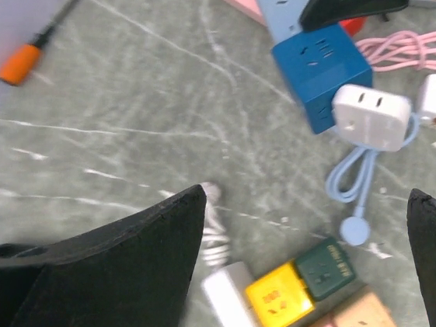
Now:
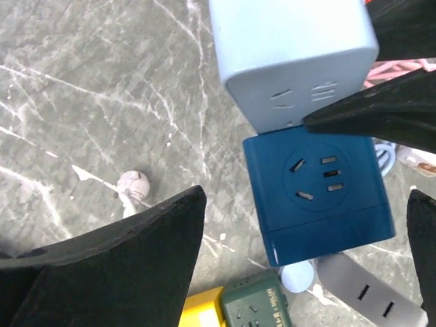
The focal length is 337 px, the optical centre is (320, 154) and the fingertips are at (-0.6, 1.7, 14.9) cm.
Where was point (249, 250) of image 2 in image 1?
[309, 226]
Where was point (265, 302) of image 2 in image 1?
[329, 257]
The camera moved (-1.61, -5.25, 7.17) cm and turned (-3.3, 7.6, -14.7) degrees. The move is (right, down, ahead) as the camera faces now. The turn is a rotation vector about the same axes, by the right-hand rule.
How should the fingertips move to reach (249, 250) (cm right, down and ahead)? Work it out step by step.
Same point in image 1: (309, 226)
Lens distortion: small
Without the rotation = (309, 226) rotated by (3.3, -7.6, 14.7) degrees = (249, 196)
Disparity in y = 196 - 250 = -54 px
Pixels from centre = 196 - 154 = 42 px
Depth = (focal length · move down - pixels from centre · move ahead) / disparity = (337 · (-5.25) - 42 · 7.17) / (-54) = (-1769.25 - 301.14) / (-54) = -2070.39 / (-54) = 38.3 cm
Right of the camera = (x - centre x) · depth / focal length = (249 - 320) · 38.3 / 337 = -8.1 cm
Down from the camera = (y - centre y) · depth / focal length = (250 - 154) · 38.3 / 337 = 10.9 cm
From the fingertips = (right, down, depth) - fingertips = (-8.1, 10.9, 38.3) - (-0.6, 1.7, 14.9) = (-7.5, 9.2, 23.4) cm
Is that point where the fingertips would close? no
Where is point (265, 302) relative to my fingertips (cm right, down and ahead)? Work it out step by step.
Same point in image 1: (329, 257)
Lens distortion: small
Without the rotation = (329, 257) rotated by (3.3, -7.6, 14.7) degrees = (261, 230)
Disparity in y = 230 - 302 = -72 px
Pixels from centre = 230 - 154 = 76 px
Depth = (focal length · move down - pixels from centre · move ahead) / disparity = (337 · (-5.25) - 76 · 7.17) / (-72) = (-1769.25 - 544.92) / (-72) = -2314.17 / (-72) = 32.1 cm
Right of the camera ≈ -5.3 cm
Down from the camera ≈ 14.3 cm
From the fingertips = (right, down, depth) - fingertips = (-5.3, 14.3, 32.1) - (-0.6, 1.7, 14.9) = (-4.7, 12.6, 17.2) cm
Is that point where the fingertips would close? no
